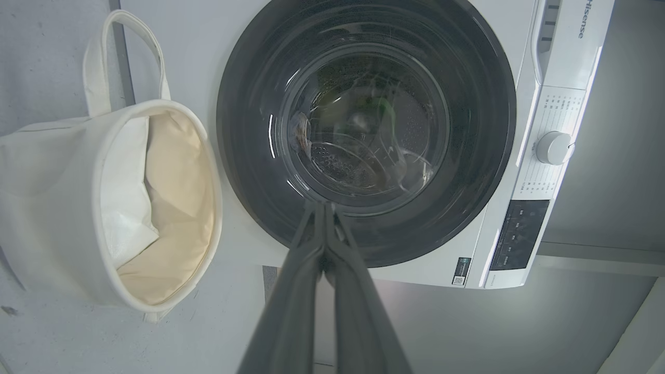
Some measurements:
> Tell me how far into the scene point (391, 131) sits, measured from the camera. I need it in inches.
18.9 inches
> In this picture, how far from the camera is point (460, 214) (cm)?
44.5 centimetres
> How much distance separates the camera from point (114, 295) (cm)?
29.8 centimetres
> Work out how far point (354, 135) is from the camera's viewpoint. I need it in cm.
49.6 centimetres
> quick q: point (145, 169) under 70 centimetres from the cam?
yes
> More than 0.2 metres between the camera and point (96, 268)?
yes
